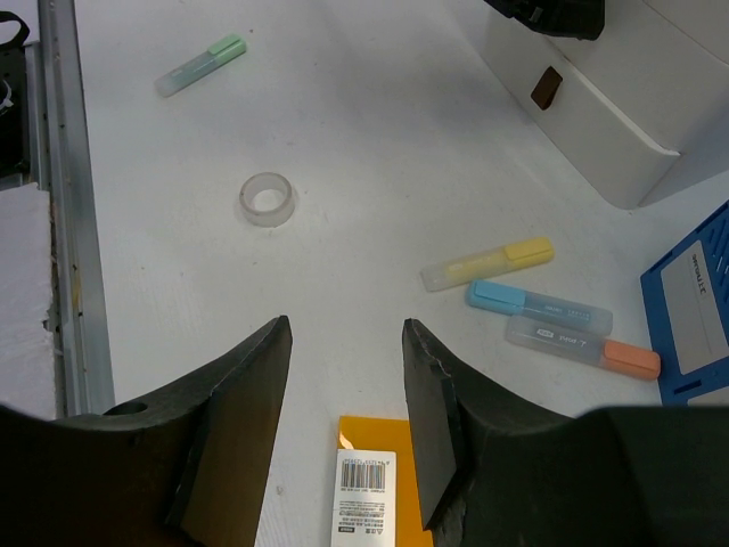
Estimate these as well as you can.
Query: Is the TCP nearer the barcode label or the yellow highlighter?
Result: The barcode label.
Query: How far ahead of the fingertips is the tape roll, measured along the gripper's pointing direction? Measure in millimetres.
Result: 251 mm.
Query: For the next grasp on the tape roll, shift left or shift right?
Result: Left.
